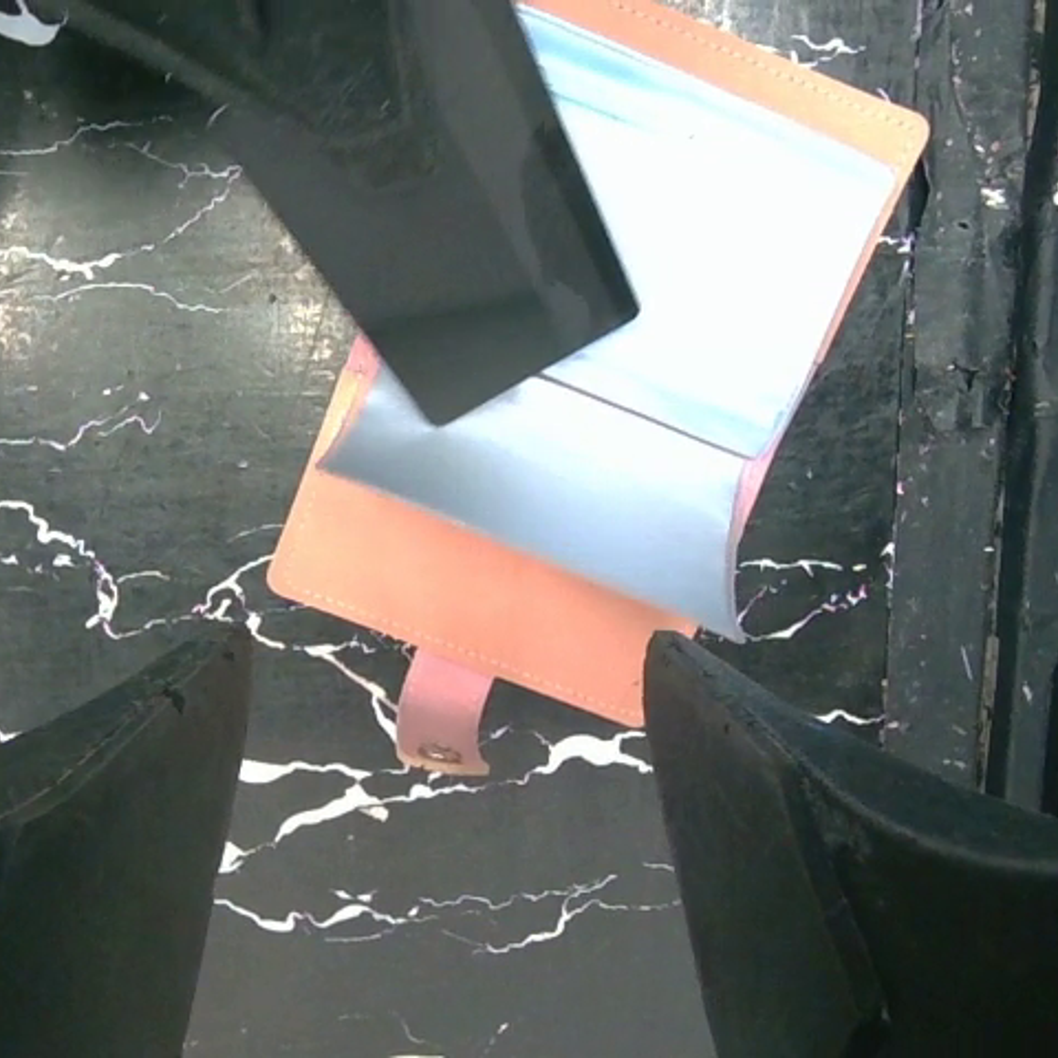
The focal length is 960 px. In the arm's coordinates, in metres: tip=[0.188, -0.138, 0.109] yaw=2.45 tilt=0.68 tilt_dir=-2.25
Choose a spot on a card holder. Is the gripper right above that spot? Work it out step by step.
Card holder: pixel (516, 534)
Where the gripper would land: (450, 540)
Gap right in the picture ≈ 0.016 m
Gap up in the picture ≈ 0.003 m
Picture right, in the arm's axes = (cos(yaw), sin(yaw)) = (cos(2.45), sin(2.45)) = (-0.770, 0.638)
Picture up, in the arm's axes = (-sin(yaw), cos(yaw)) = (-0.638, -0.770)
Move = gap right × picture right + gap up × picture up = 0.016 × (-0.770, 0.638) + 0.003 × (-0.638, -0.770) = (-0.014, 0.008) m
Target = tip + move = (0.188, -0.138) + (-0.014, 0.008) = (0.174, -0.130) m
Distance to move = √((-0.014)² + 0.008²) = 0.016 m
Lined up (within 0.02 m)? 0.016 < 0.02, so yes
